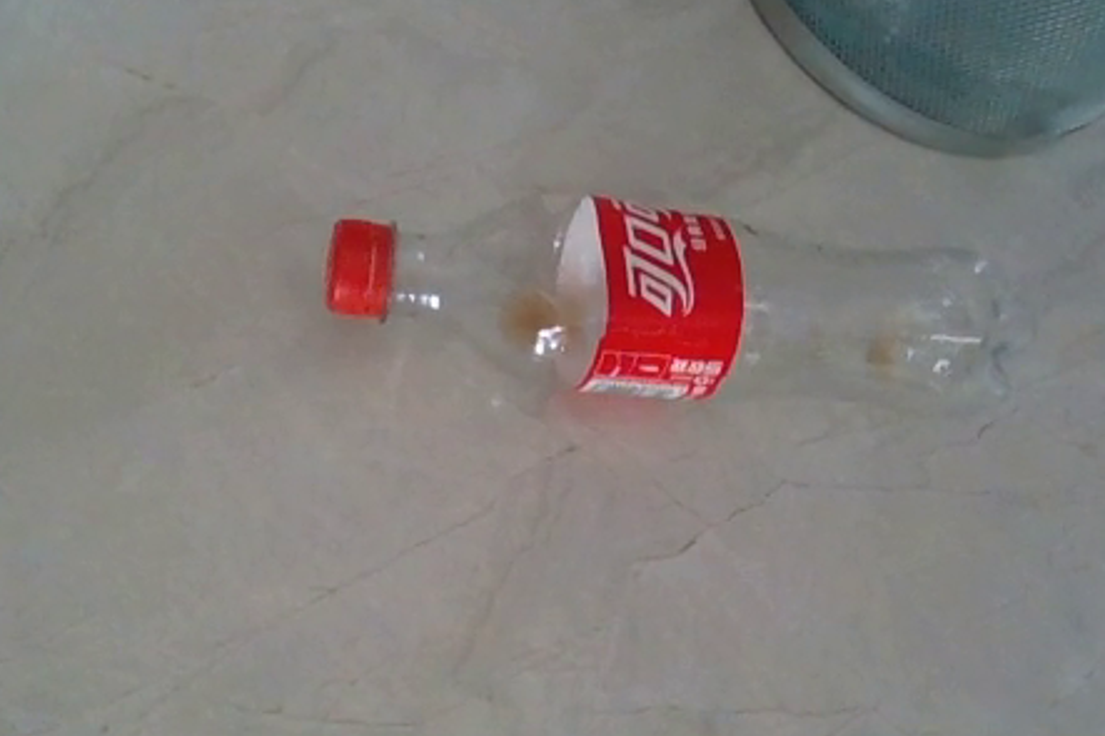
<question>I'm curious how wide the bottle at column 609, row 298 is. Report lengths in m.</question>
<answer>0.060</answer>
<question>Estimate how far the bottle at column 609, row 298 lies from the red label at column 672, row 263 in the physical scene. Report lengths in m.</question>
<answer>0.025</answer>
<question>What distance is the bottle at column 609, row 298 from the camera at? Report lengths in m.</question>
<answer>0.298</answer>
<question>Report the depth value at the red label at column 672, row 263. Report lengths in m.</question>
<answer>0.306</answer>
